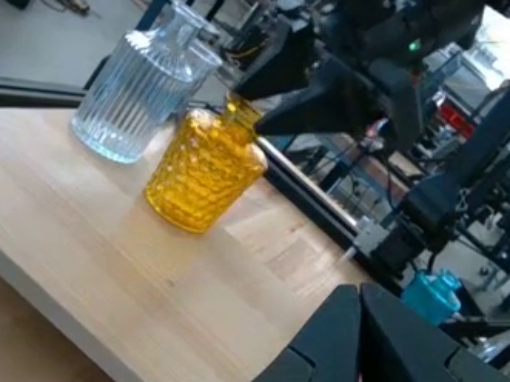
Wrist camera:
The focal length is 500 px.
Is the yellow vase near x=213, y=162 positioned to the left or right of the gripper in this frame? Tell me briefly.
Left, as far as I can tell.
Compute the distance along the gripper's forward axis from the finger tips to the yellow vase near x=213, y=162. I need it in m. Tell me briefly.
About 0.260 meters.
